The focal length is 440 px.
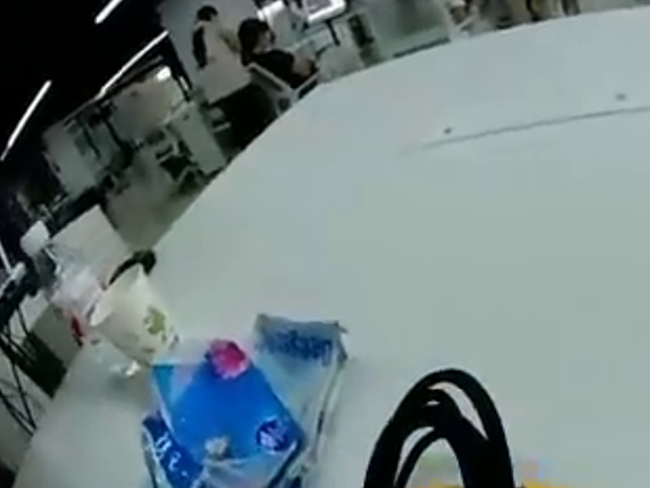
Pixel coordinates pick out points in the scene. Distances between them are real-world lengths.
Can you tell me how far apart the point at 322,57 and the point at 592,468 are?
328.6 cm

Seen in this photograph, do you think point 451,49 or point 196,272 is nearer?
point 196,272

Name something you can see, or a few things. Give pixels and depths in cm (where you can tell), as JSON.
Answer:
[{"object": "black cable", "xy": [449, 423]}, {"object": "packet", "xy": [228, 423], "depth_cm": 26.1}]

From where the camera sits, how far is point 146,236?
12.353 feet

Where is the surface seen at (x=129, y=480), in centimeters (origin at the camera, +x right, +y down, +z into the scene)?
(-17.4, 17.5, 29.9)

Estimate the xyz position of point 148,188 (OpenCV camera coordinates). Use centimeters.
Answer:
(-195.4, -60.2, 453.1)

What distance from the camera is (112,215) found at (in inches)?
179.71

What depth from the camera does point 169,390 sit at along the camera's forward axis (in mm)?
291

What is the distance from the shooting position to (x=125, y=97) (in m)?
4.456

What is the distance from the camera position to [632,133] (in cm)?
31.8

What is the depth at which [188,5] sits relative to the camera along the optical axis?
4321mm

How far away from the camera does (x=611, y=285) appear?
21.1 centimetres

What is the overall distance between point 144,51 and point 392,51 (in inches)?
140.31

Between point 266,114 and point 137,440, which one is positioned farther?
point 266,114

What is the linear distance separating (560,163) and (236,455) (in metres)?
0.329

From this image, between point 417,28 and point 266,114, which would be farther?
point 266,114

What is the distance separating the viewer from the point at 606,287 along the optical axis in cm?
21.1

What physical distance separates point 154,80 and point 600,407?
511.1 cm
